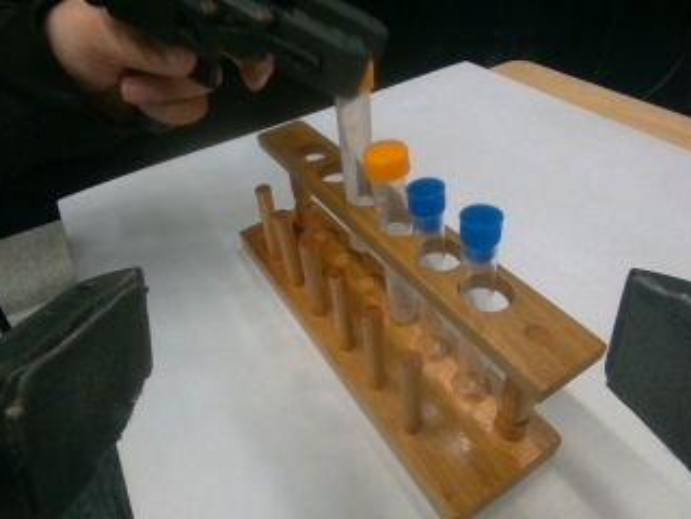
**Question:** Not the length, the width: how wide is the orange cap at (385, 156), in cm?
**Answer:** 2.0 cm.

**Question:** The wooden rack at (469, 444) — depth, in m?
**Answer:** 0.221 m.

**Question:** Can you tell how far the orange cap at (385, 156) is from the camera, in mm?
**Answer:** 208 mm.

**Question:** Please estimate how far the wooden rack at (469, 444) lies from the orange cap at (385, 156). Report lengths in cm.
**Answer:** 14.0 cm.

